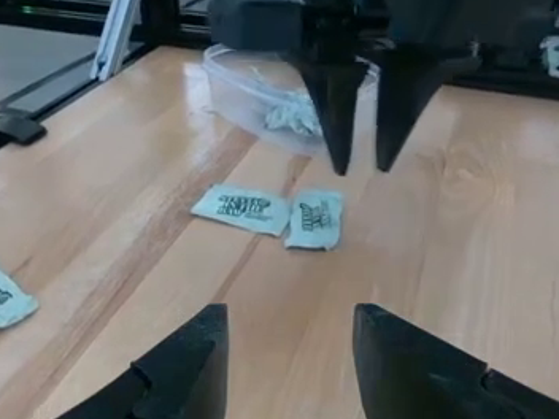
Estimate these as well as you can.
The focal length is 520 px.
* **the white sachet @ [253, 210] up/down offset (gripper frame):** down by 0.04m
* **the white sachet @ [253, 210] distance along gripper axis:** 0.22m
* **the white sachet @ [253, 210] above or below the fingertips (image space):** above
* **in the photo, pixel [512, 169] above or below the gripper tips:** above
